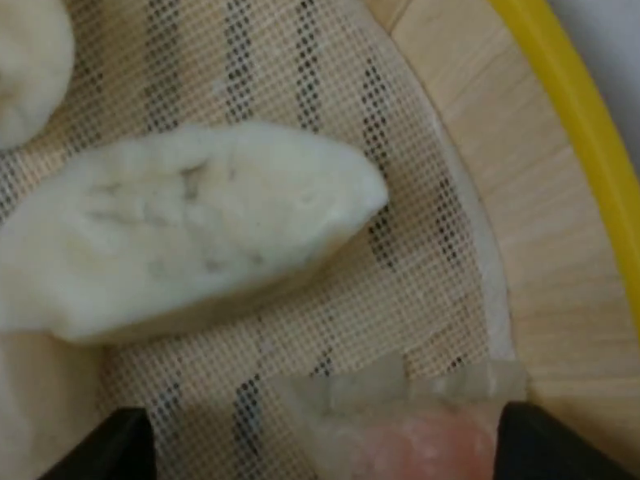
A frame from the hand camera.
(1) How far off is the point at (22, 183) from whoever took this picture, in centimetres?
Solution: 12.1 centimetres.
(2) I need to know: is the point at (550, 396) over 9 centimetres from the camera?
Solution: Yes.
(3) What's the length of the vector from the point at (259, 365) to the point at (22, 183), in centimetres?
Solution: 5.1 centimetres.
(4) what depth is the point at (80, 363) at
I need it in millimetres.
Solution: 114 millimetres.
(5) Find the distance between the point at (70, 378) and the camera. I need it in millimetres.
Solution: 112 millimetres.
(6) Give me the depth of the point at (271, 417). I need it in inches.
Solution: 5.1 inches.
